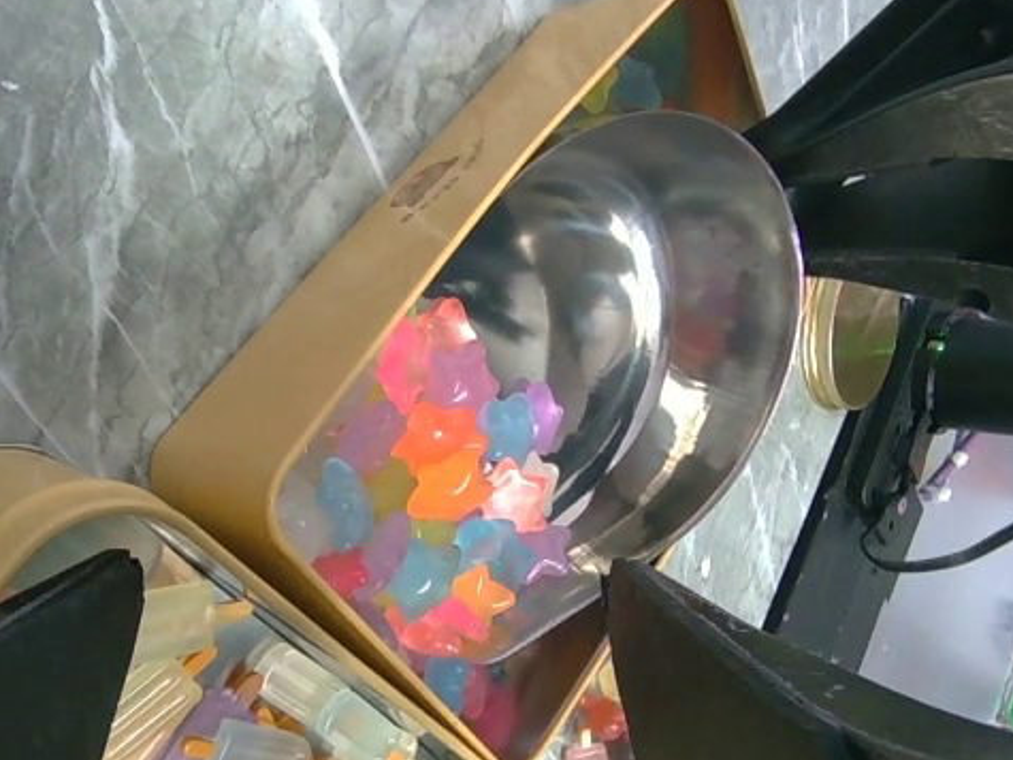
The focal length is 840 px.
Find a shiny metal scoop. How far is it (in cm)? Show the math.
Pixel: (628, 276)
Endpoints: (593, 129), (659, 549)
Size in pixels = √((659 − 593)² + (549 − 129)²) = 425 px
True size ≈ 11.5 cm
Distance = focal length × true size ÷ size in pixels = 840 × 11.5 ÷ 425 = 22.7 cm
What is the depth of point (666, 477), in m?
0.244
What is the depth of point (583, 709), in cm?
30.7
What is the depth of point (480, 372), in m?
0.214
